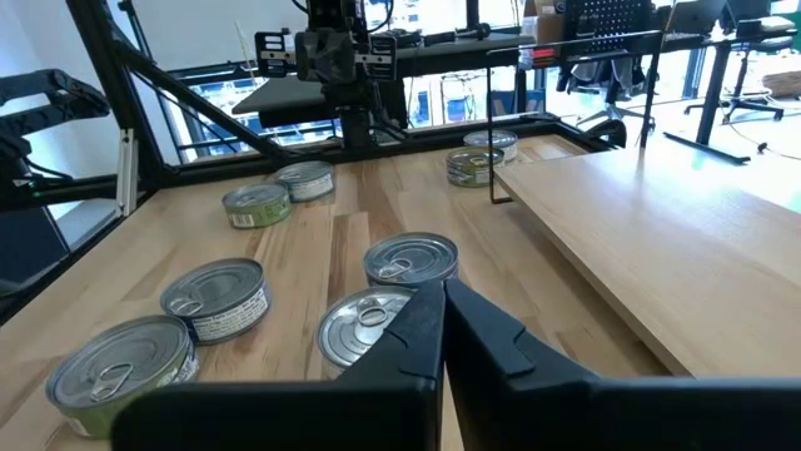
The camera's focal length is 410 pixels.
From the camera's view, compared with the silver-lidded tin at column 218, row 296, is the wooden board at column 682, row 246 right or left? right
Along the camera's axes, how far is it from the silver lid at column 354, row 323 to the silver-lidded tin at column 218, row 296 in each of left/right, up/down and forward/back? Measure in mm. left: 123; up: 11; forward: 50
with the wooden board at column 682, row 246 as reference, is the silver lid up or down in the image down
